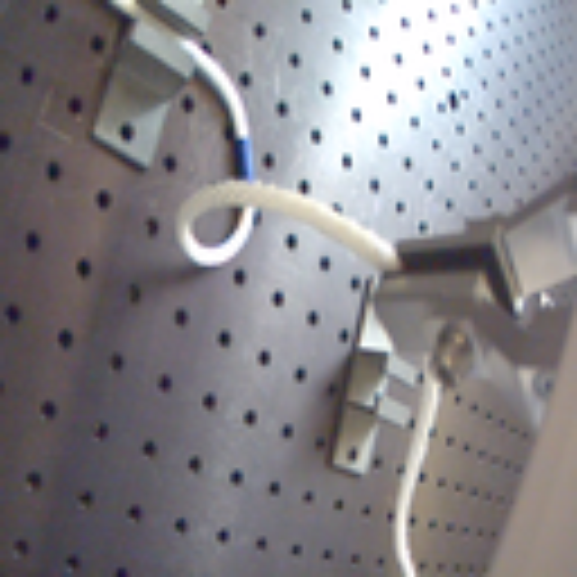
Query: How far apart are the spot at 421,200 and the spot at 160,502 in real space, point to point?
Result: 0.222 m or so.
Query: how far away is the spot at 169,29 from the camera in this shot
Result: Maybe 0.200 m.
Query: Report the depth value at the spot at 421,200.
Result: Looks like 0.317 m.
